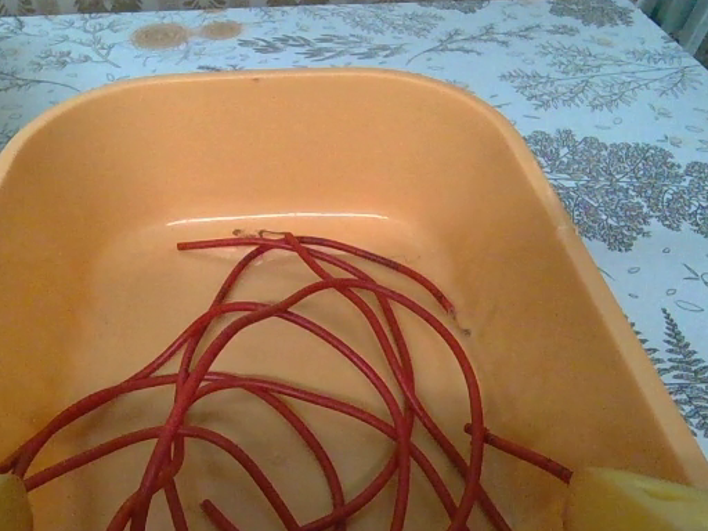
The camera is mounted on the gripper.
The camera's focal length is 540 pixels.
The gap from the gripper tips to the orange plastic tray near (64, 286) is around 13 cm.
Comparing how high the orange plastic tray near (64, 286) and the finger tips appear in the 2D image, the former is higher.
